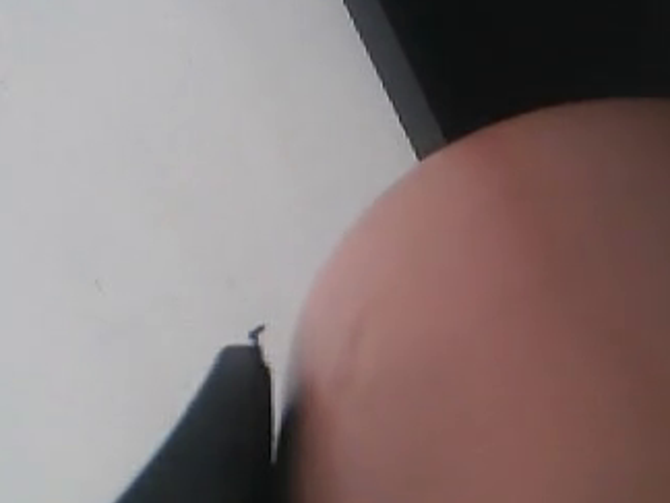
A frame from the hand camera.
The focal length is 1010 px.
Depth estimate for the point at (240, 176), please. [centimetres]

In this image, the depth of the point at (240, 176) is roughly 25.9 cm.

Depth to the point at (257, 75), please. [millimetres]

The distance from the camera to the point at (257, 75) is 267 mm.

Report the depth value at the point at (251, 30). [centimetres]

The point at (251, 30) is at a depth of 27.0 cm.

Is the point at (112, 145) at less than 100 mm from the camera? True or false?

False.

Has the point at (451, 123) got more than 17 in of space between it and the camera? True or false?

False.

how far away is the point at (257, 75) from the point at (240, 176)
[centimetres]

Measured point to point, the point at (240, 176) and the point at (257, 75) are 2.9 cm apart.

